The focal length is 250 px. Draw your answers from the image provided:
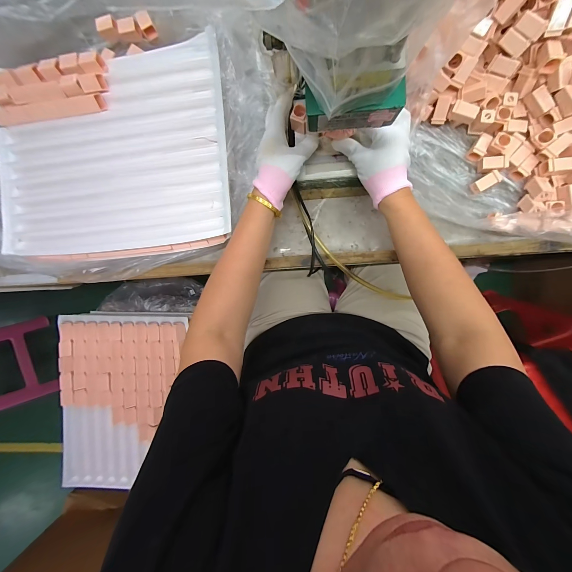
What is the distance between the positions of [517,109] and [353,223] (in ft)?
0.956

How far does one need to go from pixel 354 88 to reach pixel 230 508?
1.123ft

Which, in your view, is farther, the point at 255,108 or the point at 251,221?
the point at 255,108

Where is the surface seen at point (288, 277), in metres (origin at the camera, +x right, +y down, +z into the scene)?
(0.005, -0.018, 0.548)

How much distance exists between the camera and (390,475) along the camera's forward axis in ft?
0.689

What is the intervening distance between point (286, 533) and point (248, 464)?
0.050 metres

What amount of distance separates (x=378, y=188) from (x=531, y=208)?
0.244m

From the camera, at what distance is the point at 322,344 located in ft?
1.174

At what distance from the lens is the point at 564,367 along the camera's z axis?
21.28 inches

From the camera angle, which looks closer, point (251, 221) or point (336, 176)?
point (251, 221)

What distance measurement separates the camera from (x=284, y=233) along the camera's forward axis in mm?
443

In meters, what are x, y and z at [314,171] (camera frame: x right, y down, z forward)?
(0.044, -0.177, 0.394)

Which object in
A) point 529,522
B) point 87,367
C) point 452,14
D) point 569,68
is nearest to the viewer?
point 529,522

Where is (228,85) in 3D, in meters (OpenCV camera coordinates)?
(-0.088, -0.307, 0.389)

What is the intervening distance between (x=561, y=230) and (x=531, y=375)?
401 mm

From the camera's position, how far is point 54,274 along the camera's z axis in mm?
432

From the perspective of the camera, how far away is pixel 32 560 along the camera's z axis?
743mm

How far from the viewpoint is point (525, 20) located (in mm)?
332

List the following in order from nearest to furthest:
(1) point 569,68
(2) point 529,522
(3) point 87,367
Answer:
1. (2) point 529,522
2. (1) point 569,68
3. (3) point 87,367

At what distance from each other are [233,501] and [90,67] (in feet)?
2.025

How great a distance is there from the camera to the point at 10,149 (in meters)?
0.432

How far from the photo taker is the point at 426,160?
1.336ft

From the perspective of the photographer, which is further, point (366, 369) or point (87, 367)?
point (87, 367)
